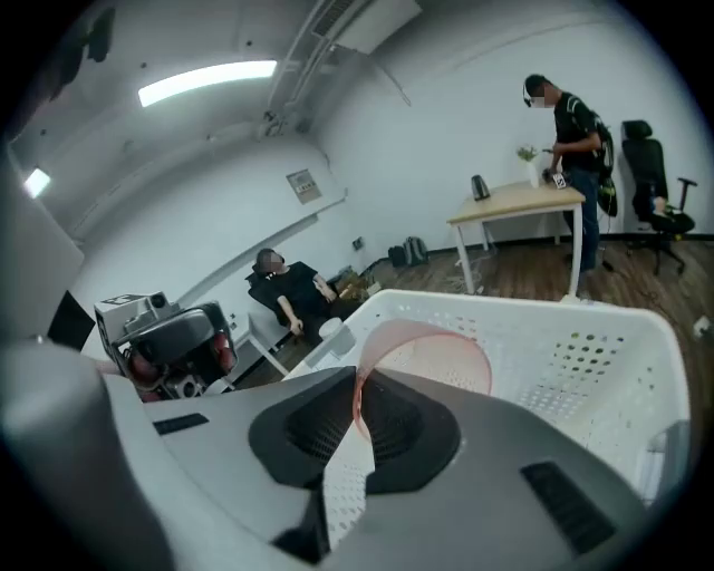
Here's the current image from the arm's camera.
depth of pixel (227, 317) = 1.96 meters.
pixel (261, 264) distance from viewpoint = 1.45 meters.
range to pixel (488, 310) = 0.15 meters.
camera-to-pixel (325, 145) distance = 2.50 meters.
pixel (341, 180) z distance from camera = 2.79 meters.
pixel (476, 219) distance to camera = 1.03 meters.
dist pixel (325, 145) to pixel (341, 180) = 0.72 meters.
